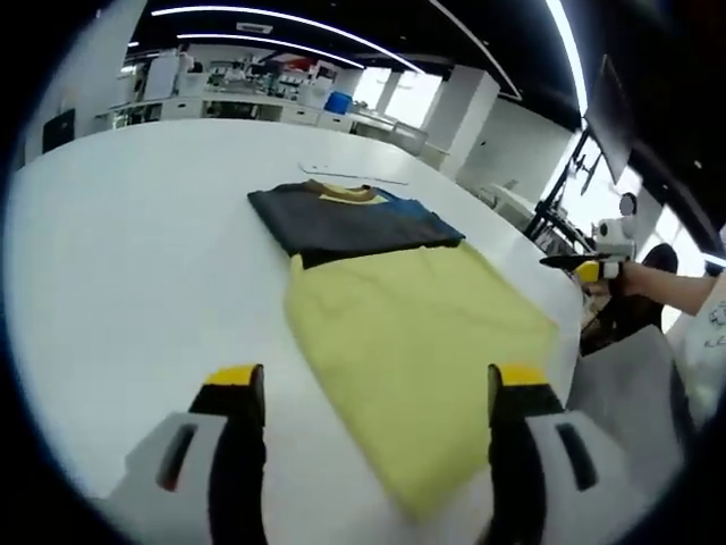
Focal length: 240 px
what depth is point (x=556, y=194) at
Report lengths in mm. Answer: Around 813 mm.
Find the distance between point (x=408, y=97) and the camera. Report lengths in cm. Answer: It's 503 cm away.
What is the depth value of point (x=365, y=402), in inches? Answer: Close to 6 in.
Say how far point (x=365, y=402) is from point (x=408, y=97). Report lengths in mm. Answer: It's about 6674 mm.
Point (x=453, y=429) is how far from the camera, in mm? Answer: Approximately 145 mm.
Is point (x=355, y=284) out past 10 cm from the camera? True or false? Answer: true
